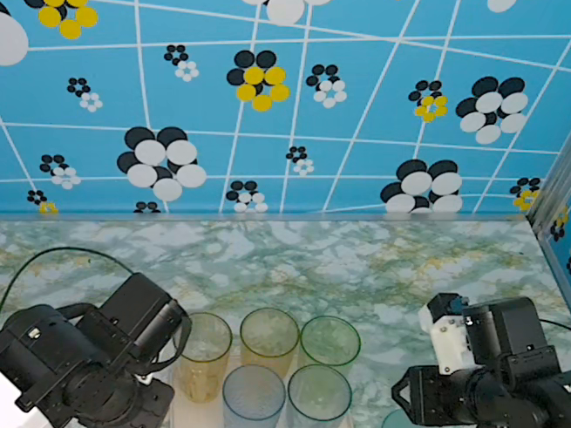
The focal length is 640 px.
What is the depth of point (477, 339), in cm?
63.5
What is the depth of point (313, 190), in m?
1.225
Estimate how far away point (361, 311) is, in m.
1.093
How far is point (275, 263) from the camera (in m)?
1.166
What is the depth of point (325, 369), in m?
0.857
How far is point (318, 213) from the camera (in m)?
1.275
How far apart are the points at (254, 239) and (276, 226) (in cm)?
5.5
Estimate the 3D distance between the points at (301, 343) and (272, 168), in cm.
42.7
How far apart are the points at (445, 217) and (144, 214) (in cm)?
59.2
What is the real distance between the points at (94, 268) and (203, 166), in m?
0.276
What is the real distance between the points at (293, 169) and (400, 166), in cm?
19.8
